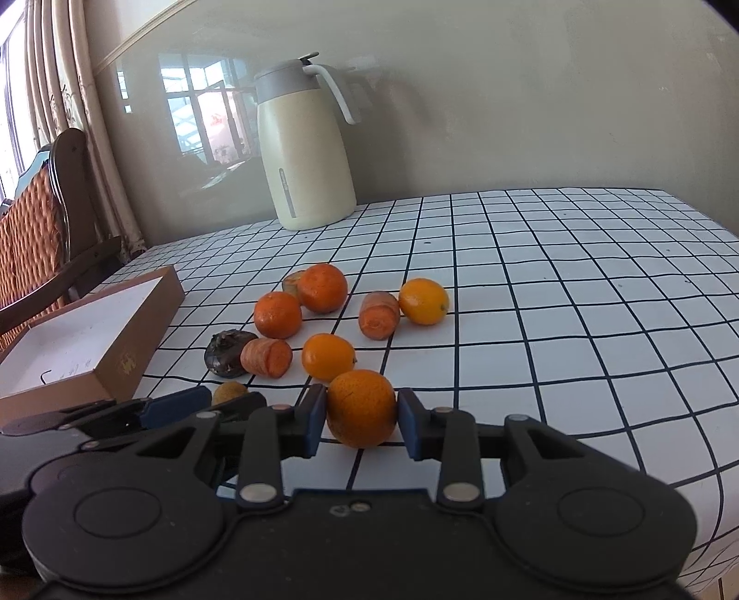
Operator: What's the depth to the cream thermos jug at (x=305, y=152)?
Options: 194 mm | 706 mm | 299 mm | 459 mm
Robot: 459 mm
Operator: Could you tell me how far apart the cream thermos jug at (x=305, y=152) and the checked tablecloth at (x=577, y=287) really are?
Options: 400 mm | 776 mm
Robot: 400 mm
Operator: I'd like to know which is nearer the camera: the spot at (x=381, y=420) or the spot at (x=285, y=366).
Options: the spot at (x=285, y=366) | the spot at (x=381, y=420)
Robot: the spot at (x=381, y=420)
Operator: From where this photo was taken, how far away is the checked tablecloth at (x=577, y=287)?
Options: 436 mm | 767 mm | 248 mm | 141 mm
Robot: 248 mm
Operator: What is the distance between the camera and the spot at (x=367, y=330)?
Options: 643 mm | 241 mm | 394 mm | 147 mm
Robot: 241 mm
